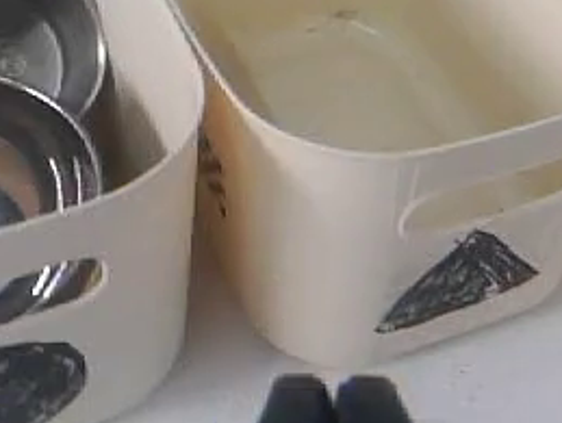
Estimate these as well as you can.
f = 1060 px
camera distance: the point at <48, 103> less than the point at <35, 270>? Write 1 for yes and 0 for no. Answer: 0
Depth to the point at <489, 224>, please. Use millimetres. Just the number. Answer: 396
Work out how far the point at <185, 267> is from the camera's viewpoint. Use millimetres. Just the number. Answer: 401
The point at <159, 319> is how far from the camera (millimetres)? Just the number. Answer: 397
